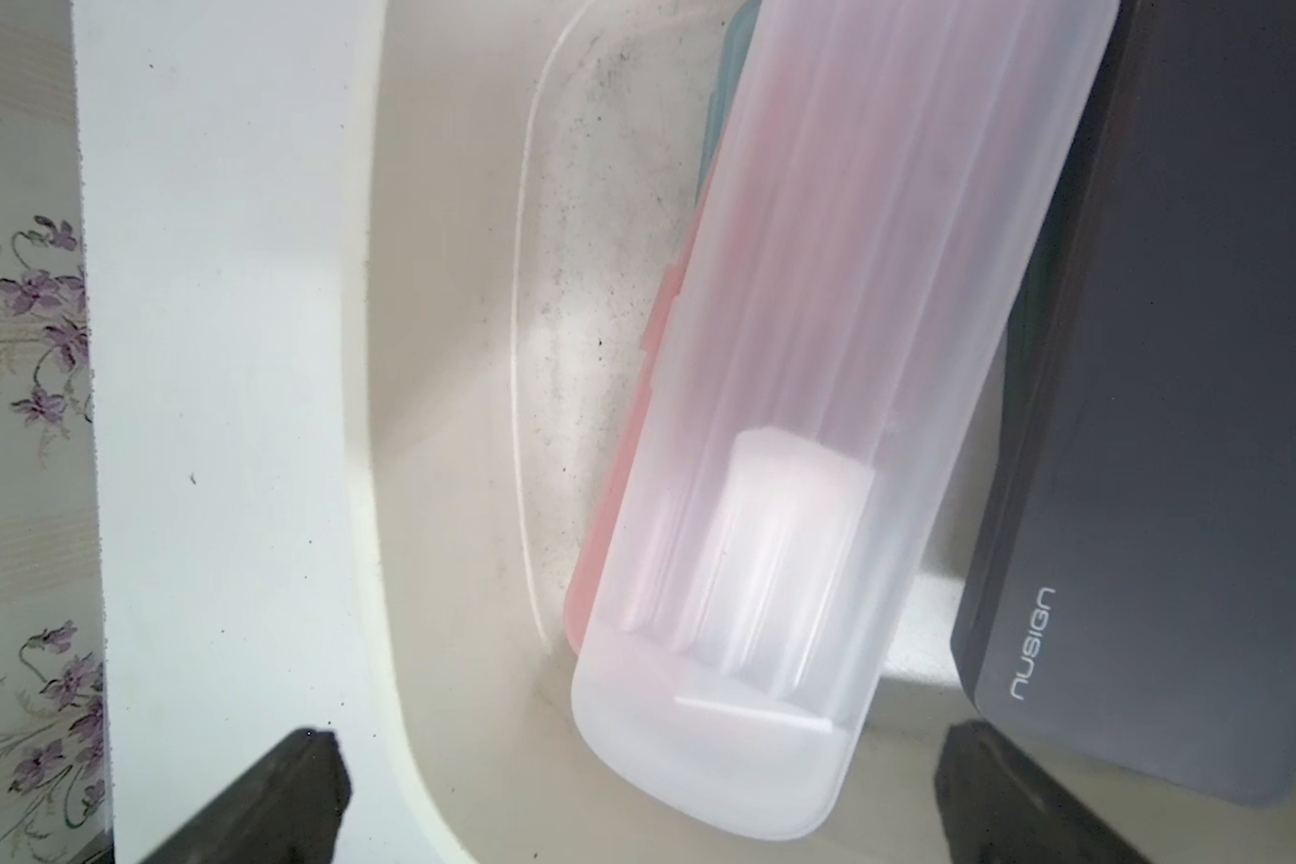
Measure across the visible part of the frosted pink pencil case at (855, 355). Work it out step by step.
Real size ≈ 7.5 cm
Edges: (676, 296), (978, 396)
Apparent size = √((978 − 676)² + (396 − 296)²) = 318 px
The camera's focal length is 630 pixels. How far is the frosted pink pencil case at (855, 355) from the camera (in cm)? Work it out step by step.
Depth = focal length × real size / apparent size = 630 × 7.5 / 318 = 14.9 cm
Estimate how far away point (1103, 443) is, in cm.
14.6
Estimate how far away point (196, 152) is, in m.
0.27
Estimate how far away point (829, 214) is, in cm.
15.1
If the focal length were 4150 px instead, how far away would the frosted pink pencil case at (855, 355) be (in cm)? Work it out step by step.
Depth = focal length × real size / apparent size = 4150 × 7.5 / 318 = 97.9 cm
